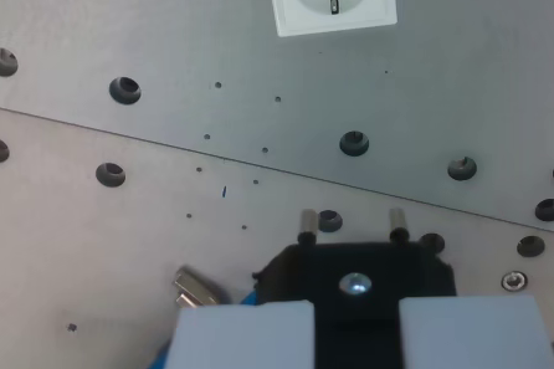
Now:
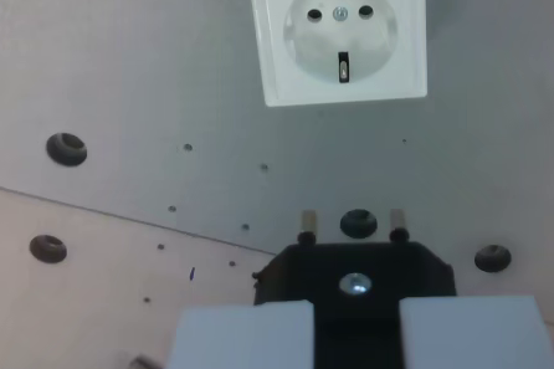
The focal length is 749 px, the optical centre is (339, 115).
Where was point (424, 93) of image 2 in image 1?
[394, 22]
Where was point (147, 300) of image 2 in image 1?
[189, 215]
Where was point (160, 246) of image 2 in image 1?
[198, 169]
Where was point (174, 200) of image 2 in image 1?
[208, 129]
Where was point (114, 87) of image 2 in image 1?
[161, 38]
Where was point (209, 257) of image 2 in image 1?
[237, 177]
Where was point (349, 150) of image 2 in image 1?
[344, 82]
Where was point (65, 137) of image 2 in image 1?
[123, 80]
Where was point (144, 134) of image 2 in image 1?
[184, 75]
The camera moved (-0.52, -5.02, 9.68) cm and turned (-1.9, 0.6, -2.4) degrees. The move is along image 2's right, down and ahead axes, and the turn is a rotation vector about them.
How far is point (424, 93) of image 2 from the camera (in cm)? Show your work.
In image 1: (394, 22)
Lens distortion: small
With the camera's turn undone = (394, 22) rotated by (1.9, -0.6, 2.4) degrees = (391, -1)
Shift in y = -1 - 93 = -94 px
Pixels from centre = -1 - 115 = -116 px
Depth = (focal length × move down - pixels from centre × move ahead) / shift = (749 × (-5.02) - (-116) × 9.68) / (-94) = (-3759.98 - (-1122.88)) / (-94) = -2637.1 / (-94) = 28.1 cm
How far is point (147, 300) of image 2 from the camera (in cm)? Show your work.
In image 1: (189, 215)
Lens distortion: small
With the camera's turn undone = (189, 215) rotated by (1.9, -0.6, 2.4) degrees = (178, 184)
Shift in y = 184 - 300 = -116 px
Pixels from centre = 184 - 115 = 69 px
Depth = (focal length × move down - pixels from centre × move ahead) / shift = (749 × (-5.02) - 69 × 9.68) / (-116) = (-3759.98 - 667.92) / (-116) = -4427.9 / (-116) = 38.2 cm
